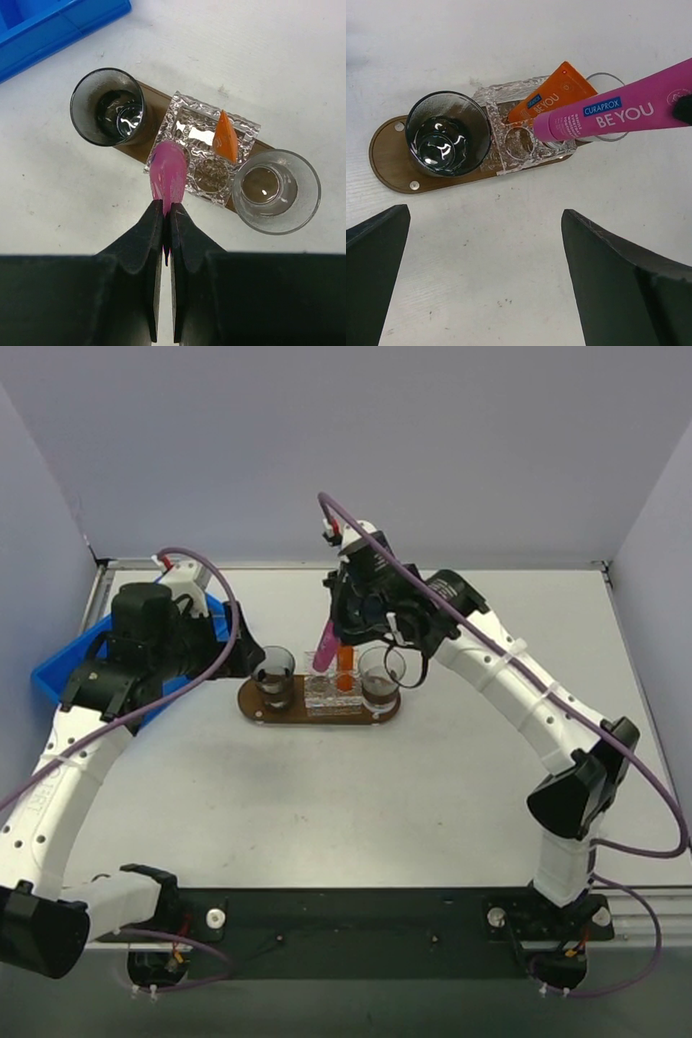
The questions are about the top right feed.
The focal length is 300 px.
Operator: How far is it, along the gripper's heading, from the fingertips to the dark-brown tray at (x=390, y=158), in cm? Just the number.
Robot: 17
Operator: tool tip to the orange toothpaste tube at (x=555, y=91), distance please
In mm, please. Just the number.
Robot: 207
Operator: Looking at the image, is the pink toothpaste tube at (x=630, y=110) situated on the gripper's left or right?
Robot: right
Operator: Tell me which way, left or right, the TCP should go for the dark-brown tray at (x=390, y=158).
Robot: left
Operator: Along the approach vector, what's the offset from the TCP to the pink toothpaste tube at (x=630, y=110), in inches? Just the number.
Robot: 3
